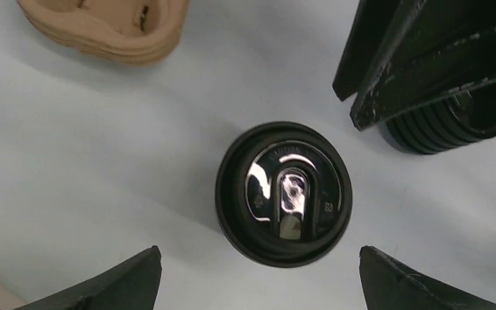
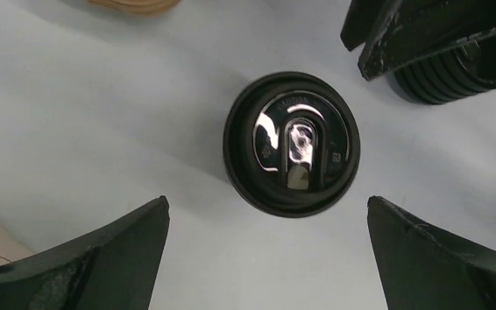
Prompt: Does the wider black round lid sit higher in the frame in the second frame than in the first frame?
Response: yes

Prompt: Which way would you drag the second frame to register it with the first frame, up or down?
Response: down

